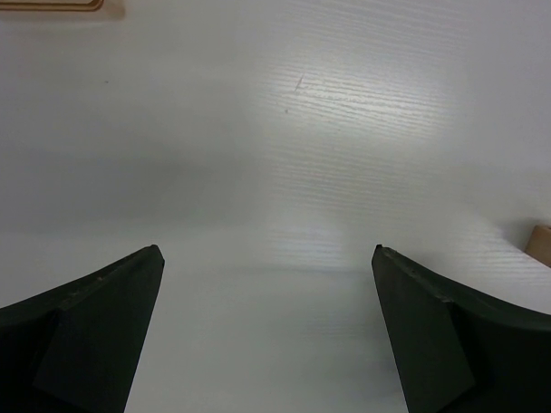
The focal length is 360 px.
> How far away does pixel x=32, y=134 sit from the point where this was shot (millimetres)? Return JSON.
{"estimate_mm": 231}
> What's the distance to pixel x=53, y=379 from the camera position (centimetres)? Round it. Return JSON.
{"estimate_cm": 8}
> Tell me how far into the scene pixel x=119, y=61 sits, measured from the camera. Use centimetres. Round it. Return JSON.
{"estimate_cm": 22}
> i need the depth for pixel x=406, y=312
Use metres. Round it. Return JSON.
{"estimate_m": 0.11}
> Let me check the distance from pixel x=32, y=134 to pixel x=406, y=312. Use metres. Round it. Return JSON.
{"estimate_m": 0.25}
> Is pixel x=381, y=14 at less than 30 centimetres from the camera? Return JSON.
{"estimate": true}
